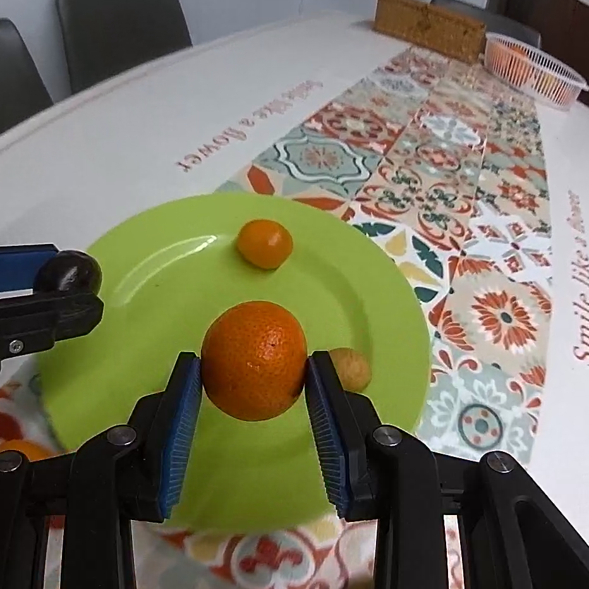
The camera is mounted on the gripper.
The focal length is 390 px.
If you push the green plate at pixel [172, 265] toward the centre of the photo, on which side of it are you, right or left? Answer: Left
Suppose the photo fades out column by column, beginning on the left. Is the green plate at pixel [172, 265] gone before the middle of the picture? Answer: Yes
